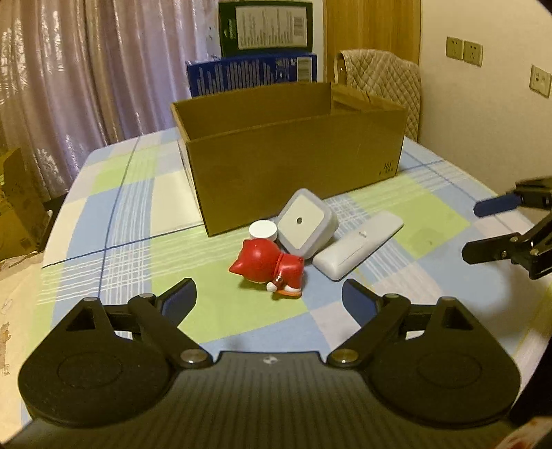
Query: Between the square block @ (305, 225) and the tabletop @ (114, 193), which is at greater depth?
Options: the square block | the tabletop
Result: the tabletop
Query: How far off is the jar @ (263, 230) from whoever took this picture?
Options: 43.4 cm | 67.1 cm | 18.1 cm | 28.0 cm
Result: 28.0 cm
Query: Find the depth of the open box @ (293, 162).
Options: 47.0 cm | 19.7 cm | 30.5 cm | 12.8 cm
Result: 30.5 cm
Query: Could you tell me how far apart the jar @ (263, 230) and the remote @ (358, 249) really are?
Options: 10.7 cm | 22.6 cm
Result: 10.7 cm
